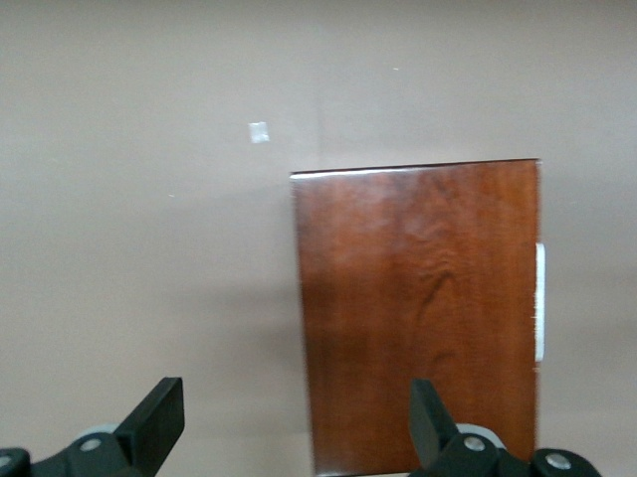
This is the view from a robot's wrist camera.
Report the depth value at point <346, 386>. Answer in inches. Leave out the unit.
Answer: 16.5
Report the depth value at point <105, 41>. Answer in inches. Leave out the unit.
Answer: 22.4
Report the depth value at point <337, 150>. Answer in inches. Leave out the unit.
Answer: 23.4
Report the depth value at point <244, 92>. Answer in inches. Leave out the unit.
Answer: 22.9
Report the depth value at point <402, 385>. Answer in inches. Leave out the unit.
Answer: 16.6
Report the depth value at point <585, 355>. Answer in inches. Leave out the unit.
Answer: 25.3
Tell me the distance between the camera and point <410, 250>. Answer in inches. Leave out the unit.
Answer: 15.9
Tell me the distance between point <402, 385> and point <244, 92>. Answer in inches. Leave out the unit.
Answer: 18.2
